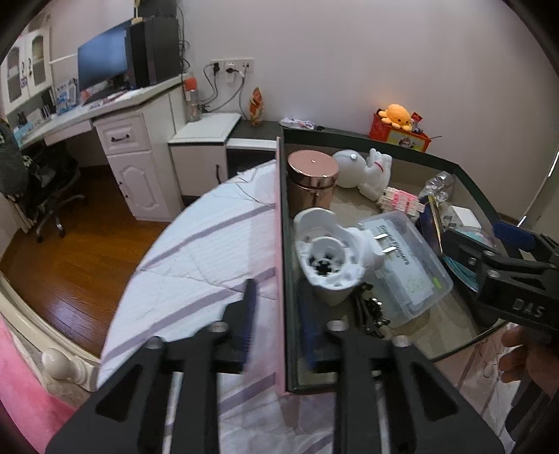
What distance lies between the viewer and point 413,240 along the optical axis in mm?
150

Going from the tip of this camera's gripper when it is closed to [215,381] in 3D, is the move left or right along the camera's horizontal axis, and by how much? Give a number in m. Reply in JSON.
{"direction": "left", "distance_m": 0.019}

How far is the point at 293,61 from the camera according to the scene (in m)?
0.903

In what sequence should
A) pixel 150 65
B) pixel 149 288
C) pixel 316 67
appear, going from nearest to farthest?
pixel 149 288 → pixel 150 65 → pixel 316 67

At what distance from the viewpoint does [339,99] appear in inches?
41.11

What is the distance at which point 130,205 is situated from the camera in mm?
1031

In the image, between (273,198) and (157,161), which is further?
(157,161)

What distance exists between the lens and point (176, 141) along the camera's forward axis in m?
0.909

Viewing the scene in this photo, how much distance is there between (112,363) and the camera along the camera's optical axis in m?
0.101

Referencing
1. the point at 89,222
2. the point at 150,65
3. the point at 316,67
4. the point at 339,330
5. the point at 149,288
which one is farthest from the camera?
the point at 89,222

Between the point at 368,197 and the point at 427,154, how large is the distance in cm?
12.4

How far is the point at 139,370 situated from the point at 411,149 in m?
0.326

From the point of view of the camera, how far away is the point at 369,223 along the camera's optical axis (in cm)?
15.7

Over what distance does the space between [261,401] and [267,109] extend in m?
1.310

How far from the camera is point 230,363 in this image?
0.065 meters

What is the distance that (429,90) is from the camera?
866mm

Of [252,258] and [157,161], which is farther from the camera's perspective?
[157,161]

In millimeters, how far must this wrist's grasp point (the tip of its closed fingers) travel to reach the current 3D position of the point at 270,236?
66

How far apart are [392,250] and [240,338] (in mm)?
124

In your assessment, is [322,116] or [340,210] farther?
[322,116]

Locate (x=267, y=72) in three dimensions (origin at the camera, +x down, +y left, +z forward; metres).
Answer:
(-0.870, 0.037, 0.955)

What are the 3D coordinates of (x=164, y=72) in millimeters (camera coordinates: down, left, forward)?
(-772, 539, 743)

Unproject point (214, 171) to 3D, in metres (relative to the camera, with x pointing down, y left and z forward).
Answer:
(-0.299, 0.306, 1.040)

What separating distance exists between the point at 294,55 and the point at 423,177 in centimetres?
106.8

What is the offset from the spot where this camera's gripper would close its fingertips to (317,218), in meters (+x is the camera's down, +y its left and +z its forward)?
(-0.042, -0.027, 0.004)

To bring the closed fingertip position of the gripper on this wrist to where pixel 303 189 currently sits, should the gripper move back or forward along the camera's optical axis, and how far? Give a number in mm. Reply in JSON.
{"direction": "forward", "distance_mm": 43}

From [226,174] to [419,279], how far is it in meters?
1.039
